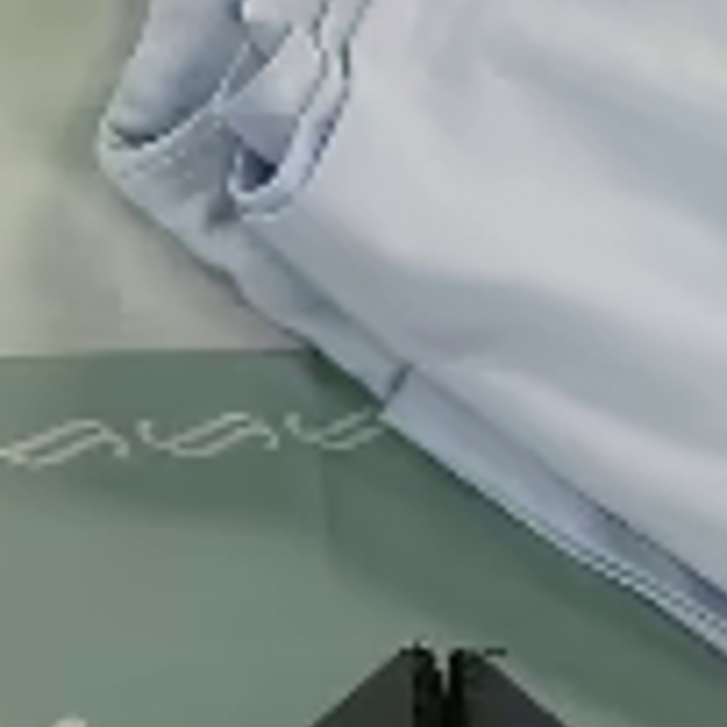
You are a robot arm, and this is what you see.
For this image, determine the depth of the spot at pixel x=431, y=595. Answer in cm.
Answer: 38.7 cm.
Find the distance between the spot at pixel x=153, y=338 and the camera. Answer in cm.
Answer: 36.4 cm.
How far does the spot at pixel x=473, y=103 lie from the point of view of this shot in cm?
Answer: 37.9 cm.
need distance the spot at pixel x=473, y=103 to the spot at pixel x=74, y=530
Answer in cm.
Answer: 12.7 cm.
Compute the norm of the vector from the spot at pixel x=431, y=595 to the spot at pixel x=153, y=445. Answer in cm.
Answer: 7.4 cm.
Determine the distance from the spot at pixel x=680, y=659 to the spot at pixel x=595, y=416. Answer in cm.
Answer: 7.2 cm.
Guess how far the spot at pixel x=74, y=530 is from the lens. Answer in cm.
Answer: 35.1 cm.
